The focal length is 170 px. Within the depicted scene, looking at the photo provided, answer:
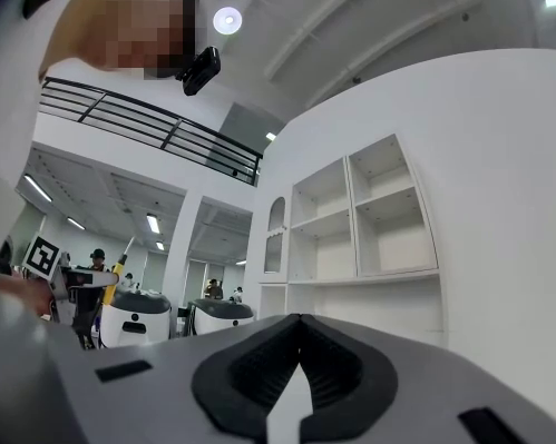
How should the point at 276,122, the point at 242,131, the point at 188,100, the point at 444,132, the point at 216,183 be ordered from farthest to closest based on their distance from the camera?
the point at 242,131
the point at 276,122
the point at 188,100
the point at 216,183
the point at 444,132

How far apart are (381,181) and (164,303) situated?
66.96 inches

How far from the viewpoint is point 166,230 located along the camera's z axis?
12.612ft

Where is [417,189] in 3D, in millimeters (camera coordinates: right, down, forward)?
(480, -123, 465)

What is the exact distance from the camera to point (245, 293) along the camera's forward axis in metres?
1.931

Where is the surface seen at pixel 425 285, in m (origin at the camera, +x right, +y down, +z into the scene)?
(0.622, 0.268, 0.521)

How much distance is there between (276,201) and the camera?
1185 mm

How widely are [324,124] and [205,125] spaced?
2298 mm

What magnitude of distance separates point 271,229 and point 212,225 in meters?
2.375

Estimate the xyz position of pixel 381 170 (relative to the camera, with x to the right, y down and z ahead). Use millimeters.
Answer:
(573, -301, 820)

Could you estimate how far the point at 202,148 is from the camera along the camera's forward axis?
8.496ft

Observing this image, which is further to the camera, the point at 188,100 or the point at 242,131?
the point at 242,131

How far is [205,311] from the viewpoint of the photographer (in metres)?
1.260

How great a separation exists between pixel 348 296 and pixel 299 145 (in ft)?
5.522

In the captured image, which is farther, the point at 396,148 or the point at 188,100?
the point at 188,100

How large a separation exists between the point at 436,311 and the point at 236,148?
353.5cm

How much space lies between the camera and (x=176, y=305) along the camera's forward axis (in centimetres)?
162.8

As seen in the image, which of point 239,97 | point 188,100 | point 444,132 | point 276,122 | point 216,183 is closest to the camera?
point 444,132

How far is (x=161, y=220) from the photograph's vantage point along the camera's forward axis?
3.356 meters

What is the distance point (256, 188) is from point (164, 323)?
211.8cm

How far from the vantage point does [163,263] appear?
18.460 feet

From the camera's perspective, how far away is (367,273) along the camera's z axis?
1.770ft

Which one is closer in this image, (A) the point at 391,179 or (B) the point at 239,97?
(A) the point at 391,179
